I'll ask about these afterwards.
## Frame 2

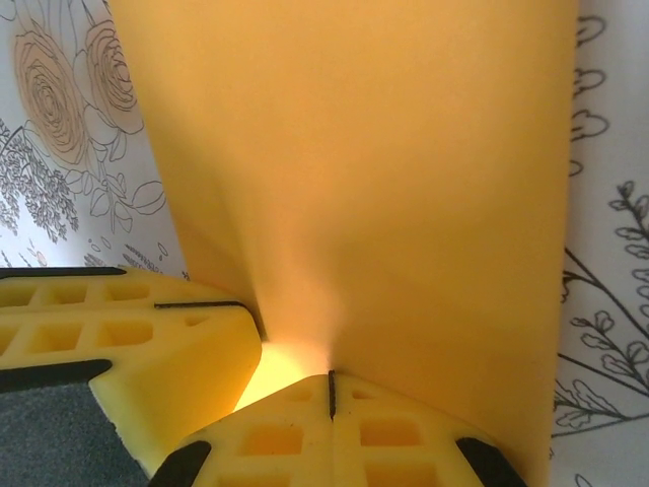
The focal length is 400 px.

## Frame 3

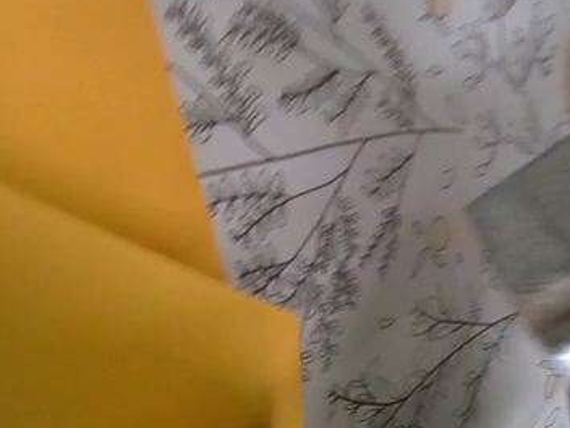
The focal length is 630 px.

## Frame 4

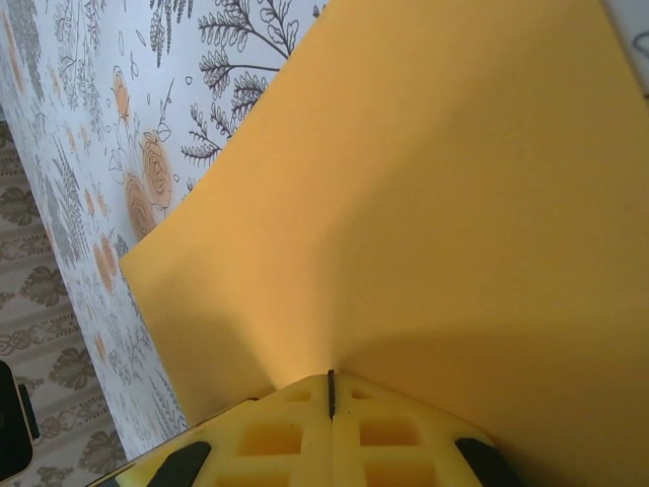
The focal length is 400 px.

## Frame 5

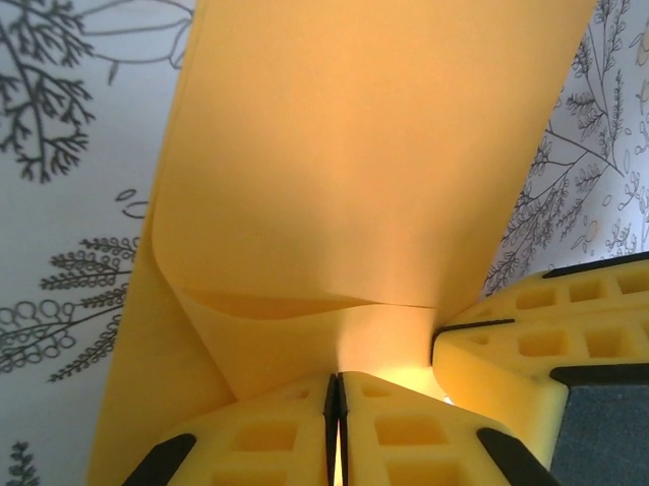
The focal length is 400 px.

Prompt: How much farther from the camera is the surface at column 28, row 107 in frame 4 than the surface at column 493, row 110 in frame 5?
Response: 11.0 inches.

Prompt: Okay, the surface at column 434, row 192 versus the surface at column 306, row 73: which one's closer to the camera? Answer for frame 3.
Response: The surface at column 306, row 73.

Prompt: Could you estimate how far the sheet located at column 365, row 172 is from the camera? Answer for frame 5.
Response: 3.2 inches.

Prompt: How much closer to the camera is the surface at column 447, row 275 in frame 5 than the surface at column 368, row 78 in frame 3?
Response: 1.1 inches.

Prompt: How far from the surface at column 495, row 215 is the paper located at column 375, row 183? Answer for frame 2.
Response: 0.8 inches.

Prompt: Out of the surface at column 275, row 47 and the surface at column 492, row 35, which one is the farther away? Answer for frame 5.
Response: The surface at column 492, row 35.

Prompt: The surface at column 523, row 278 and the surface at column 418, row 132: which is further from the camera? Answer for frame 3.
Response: The surface at column 418, row 132.

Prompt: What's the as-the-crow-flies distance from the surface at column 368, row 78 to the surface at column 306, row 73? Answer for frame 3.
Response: 0.7 inches.

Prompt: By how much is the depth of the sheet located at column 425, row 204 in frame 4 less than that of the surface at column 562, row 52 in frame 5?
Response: 1.8 inches.

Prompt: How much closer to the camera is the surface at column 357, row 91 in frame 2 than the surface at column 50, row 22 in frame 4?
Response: 6.3 inches.

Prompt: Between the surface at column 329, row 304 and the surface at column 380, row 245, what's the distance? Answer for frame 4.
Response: 0.9 inches.

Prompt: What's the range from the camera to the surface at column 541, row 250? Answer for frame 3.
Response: 3.3 inches.

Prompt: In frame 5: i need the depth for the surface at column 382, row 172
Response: 3.3 inches.

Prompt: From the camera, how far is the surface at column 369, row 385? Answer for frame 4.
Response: 3.3 inches.

